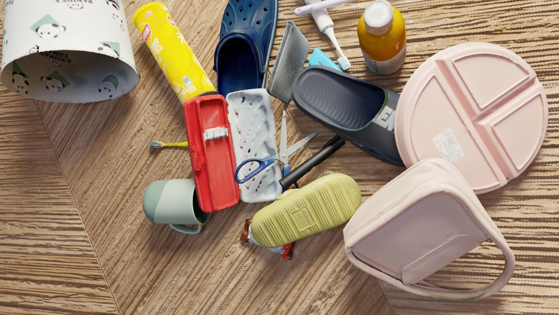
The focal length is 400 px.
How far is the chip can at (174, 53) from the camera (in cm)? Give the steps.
Edges: (145, 4), (200, 96)
Real span across the view ≈ 20.2 cm
Span in pixels = √((200 - 145)² + (96 - 4)²) = 107 px
Depth = focal length · real span / span in pixels = 400 · 20.2 / 107 = 75.5 cm
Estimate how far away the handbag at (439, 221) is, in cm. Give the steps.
Edges: (406, 169), (491, 295)
Real span across the view ≈ 22.2 cm
Span in pixels = √((491 - 406)² + (295 - 169)²) = 152 px
Depth = focal length · real span / span in pixels = 400 · 22.2 / 152 = 58.4 cm
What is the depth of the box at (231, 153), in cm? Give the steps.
Edges: (216, 94), (232, 206)
Real span across the view ≈ 19.6 cm
Span in pixels = √((232 - 216)² + (206 - 94)²) = 113 px
Depth = focal length · real span / span in pixels = 400 · 19.6 / 113 = 69.4 cm
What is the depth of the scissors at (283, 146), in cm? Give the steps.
Edges: (286, 116), (234, 178)
Real span across the view ≈ 14.0 cm
Span in pixels = √((286 - 234)² + (178 - 116)²) = 81 px
Depth = focal length · real span / span in pixels = 400 · 14.0 / 81 = 69.1 cm
